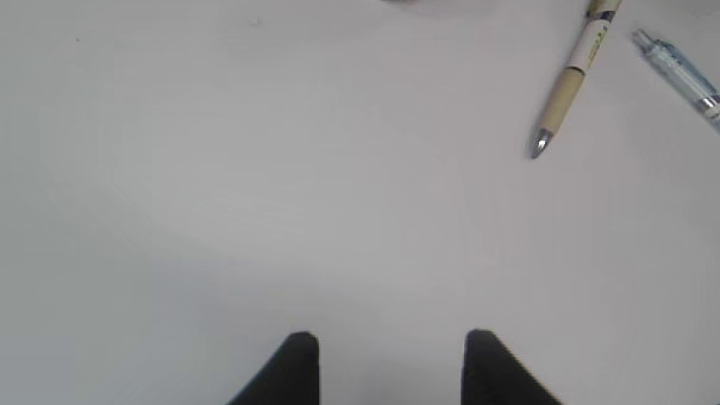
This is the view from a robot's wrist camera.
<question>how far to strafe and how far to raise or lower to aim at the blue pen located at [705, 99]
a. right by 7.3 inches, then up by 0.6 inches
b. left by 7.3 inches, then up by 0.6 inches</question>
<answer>a</answer>
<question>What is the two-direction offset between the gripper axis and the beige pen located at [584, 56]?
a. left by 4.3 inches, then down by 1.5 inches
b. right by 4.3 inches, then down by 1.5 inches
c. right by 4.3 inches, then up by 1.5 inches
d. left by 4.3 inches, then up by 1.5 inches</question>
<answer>c</answer>
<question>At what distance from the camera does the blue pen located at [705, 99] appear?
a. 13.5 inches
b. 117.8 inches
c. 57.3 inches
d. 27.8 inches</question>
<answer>a</answer>
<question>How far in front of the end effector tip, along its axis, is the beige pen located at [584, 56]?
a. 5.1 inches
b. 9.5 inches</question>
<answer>b</answer>
